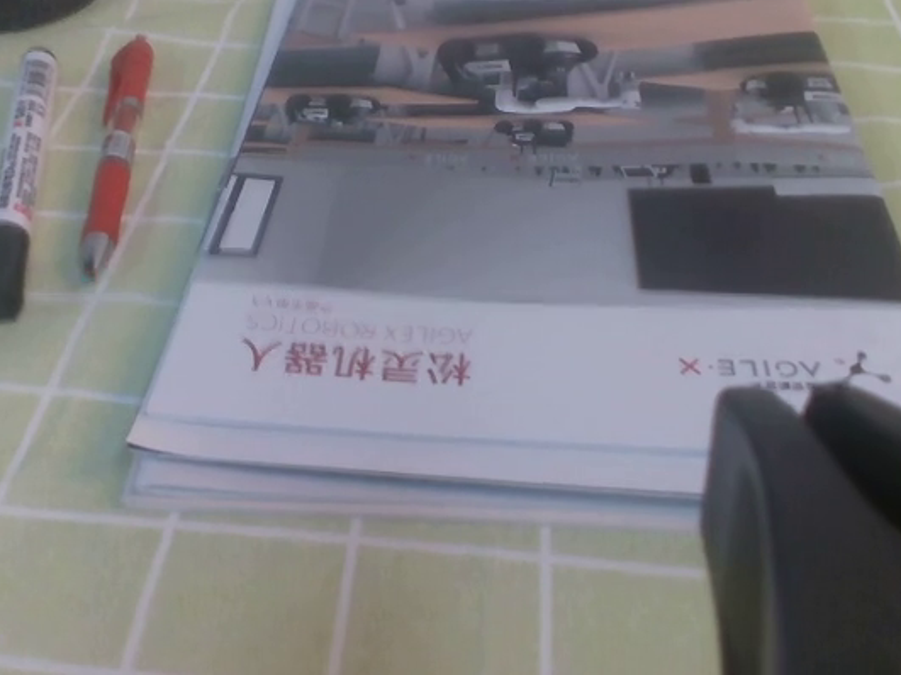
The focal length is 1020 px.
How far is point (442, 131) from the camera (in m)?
0.368
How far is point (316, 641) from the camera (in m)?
0.238
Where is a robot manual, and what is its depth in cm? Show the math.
Position in the image: (543, 217)
Opposite edges: (206, 231), (893, 226)
Span in the image = √((893 − 206)² + (231 − 226)²) = 687 px
Actual span ≈ 21.5 cm
Depth = focal length × actual span ÷ span in the image = 1020 × 21.5 ÷ 687 = 31.9 cm
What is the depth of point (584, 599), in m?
0.243
